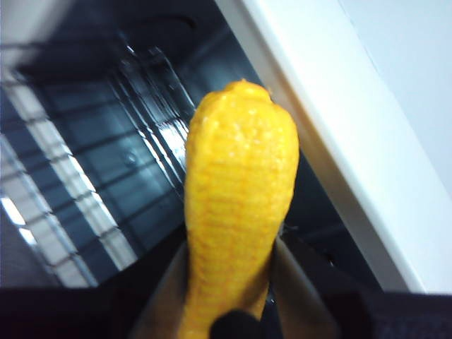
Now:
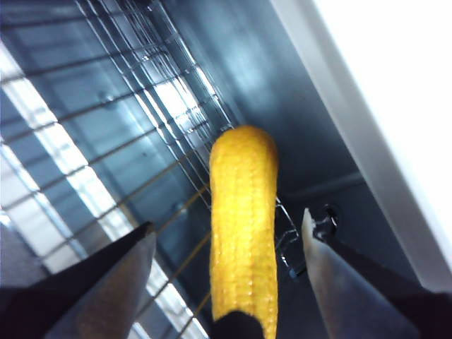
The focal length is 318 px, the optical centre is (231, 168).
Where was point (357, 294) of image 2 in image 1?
on the gripper
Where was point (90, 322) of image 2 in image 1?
on the gripper
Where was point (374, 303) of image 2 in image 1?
on the gripper
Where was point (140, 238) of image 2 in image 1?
on the gripper
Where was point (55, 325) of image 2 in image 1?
on the gripper
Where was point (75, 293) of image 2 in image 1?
on the gripper
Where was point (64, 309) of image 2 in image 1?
on the gripper
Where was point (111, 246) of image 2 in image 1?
on the gripper
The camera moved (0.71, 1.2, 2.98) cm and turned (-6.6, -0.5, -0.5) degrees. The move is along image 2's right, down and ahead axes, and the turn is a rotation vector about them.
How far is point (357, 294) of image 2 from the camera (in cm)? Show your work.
In image 1: it moves with the camera, so can't triangulate
Depth ≈ 9.0 cm
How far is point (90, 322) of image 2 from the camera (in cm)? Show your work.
In image 1: it moves with the camera, so can't triangulate
Depth ≈ 8.0 cm
